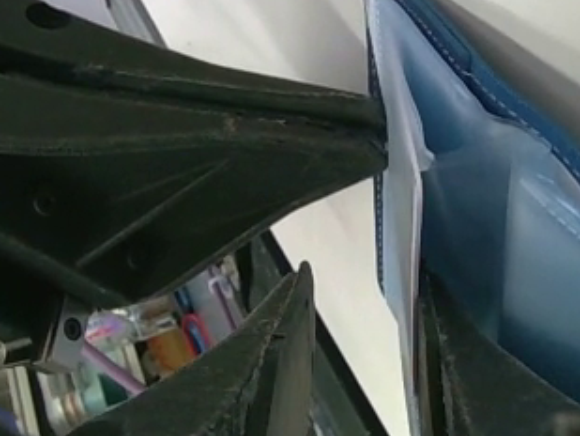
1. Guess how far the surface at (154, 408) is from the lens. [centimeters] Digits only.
8.5
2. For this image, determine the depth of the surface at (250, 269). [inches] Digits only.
17.6
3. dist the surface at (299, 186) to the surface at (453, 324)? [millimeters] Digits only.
78
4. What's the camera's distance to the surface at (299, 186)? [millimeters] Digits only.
180
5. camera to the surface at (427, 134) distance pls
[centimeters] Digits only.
13.2
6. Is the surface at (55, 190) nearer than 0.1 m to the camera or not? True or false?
False.
